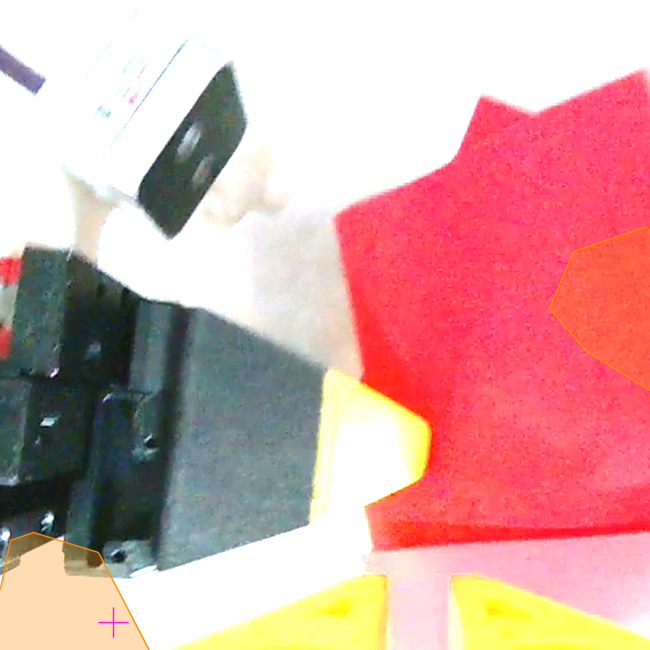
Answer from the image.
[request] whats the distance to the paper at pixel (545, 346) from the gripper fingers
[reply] 78 millimetres
